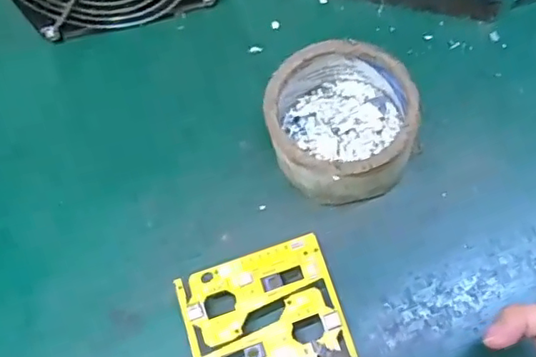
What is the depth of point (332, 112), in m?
0.312
